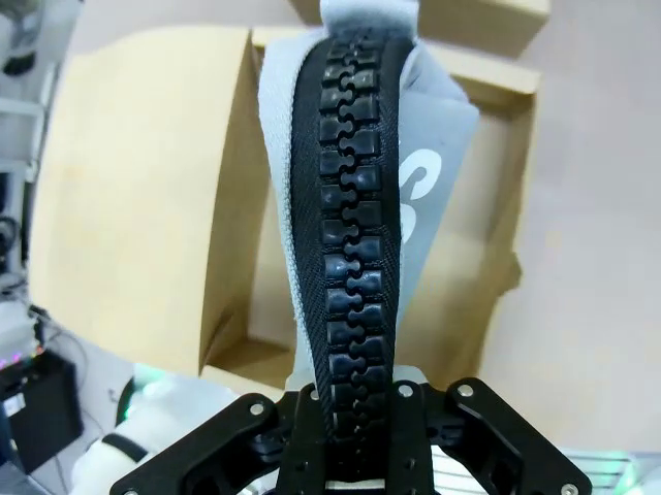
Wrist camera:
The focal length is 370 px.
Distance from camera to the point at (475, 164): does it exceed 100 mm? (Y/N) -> Y
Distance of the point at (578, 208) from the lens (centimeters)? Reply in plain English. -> Along the camera's viewing axis, the point at (578, 208) is 26.1 cm out.
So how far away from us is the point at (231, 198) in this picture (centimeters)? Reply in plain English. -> The estimated depth of the point at (231, 198) from the camera is 24.3 cm.
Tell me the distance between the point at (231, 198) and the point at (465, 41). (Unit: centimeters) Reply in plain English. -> Straight-line distance, the point at (231, 198) to the point at (465, 41): 21.8 cm.
